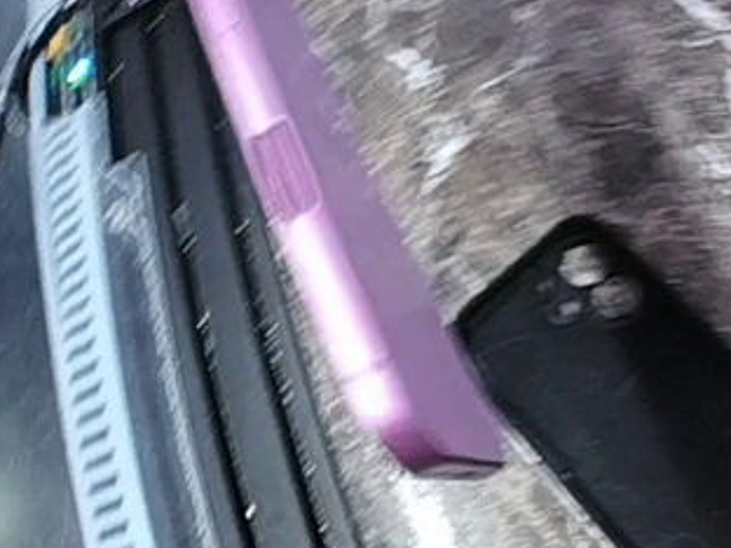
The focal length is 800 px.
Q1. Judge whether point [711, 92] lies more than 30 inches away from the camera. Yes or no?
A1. No

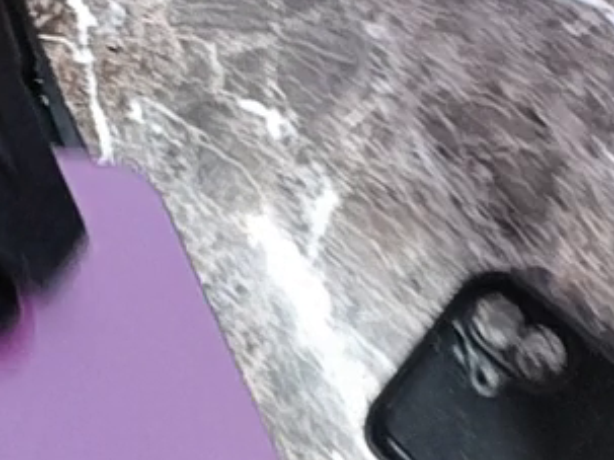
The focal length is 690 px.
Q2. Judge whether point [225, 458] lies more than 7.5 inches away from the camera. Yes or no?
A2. No

